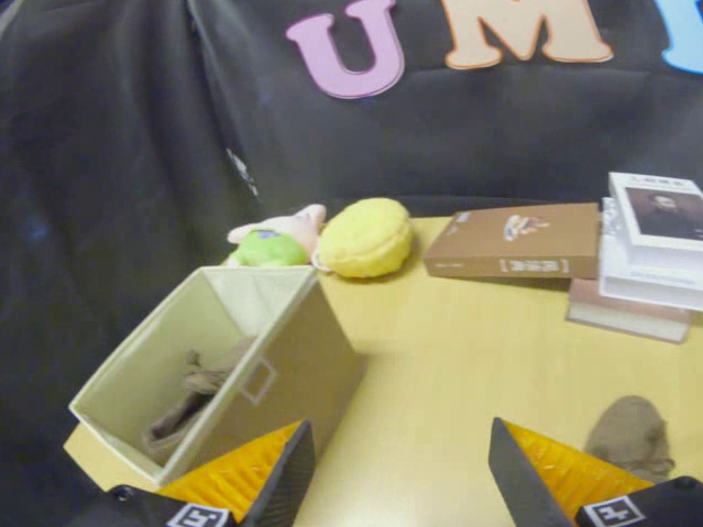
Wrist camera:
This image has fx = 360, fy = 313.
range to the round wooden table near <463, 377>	387 mm
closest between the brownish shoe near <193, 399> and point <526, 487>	point <526, 487>
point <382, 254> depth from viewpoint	575 mm
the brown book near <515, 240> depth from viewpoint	496 mm
